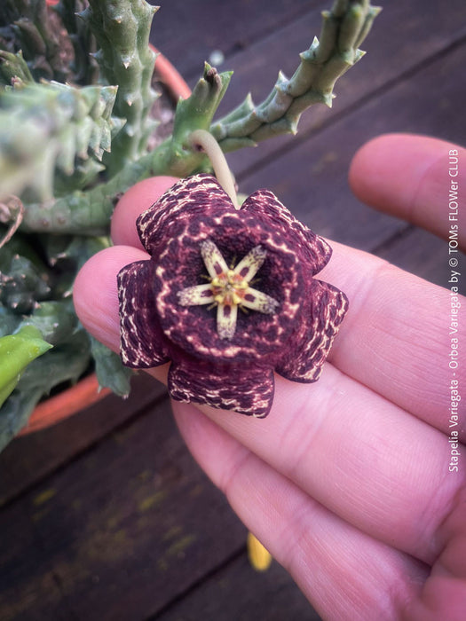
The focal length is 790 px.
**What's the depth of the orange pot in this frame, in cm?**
roughly 29 centimeters

